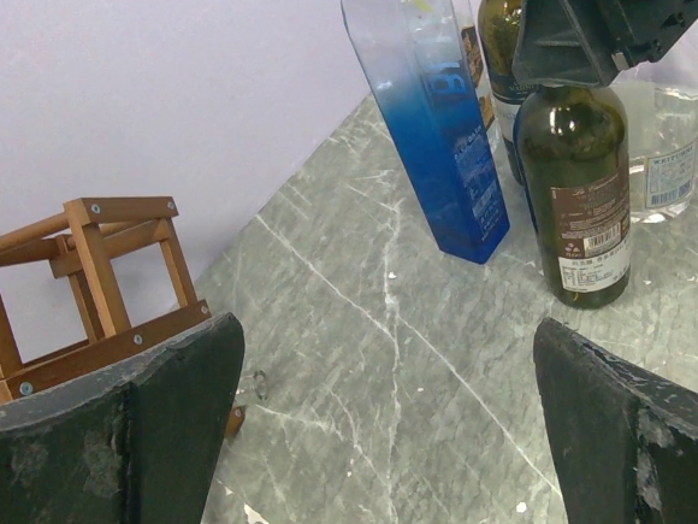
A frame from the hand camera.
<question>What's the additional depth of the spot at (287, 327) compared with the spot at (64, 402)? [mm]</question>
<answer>487 mm</answer>
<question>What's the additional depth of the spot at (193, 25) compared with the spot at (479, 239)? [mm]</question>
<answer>117 mm</answer>
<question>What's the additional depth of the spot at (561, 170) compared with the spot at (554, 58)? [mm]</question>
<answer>59 mm</answer>
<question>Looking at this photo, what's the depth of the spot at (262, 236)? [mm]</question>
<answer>690 mm</answer>
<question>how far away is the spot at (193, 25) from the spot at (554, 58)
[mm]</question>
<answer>475 mm</answer>
